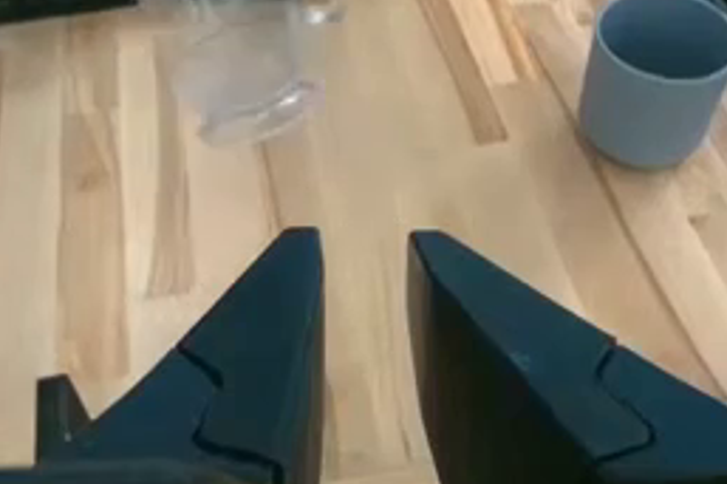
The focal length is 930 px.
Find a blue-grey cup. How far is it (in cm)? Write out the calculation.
Location: (637, 131)
Edges: (592, 44), (719, 100)
Size in pixels = √((719 − 592)² + (100 − 44)²) = 139 px
Actual size ≈ 8.1 cm
Distance from the camera = focal length × actual size / size in pixels = 930 × 8.1 / 139 = 54.2 cm
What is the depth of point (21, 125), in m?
0.667
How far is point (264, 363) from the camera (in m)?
0.072
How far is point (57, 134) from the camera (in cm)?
65.9
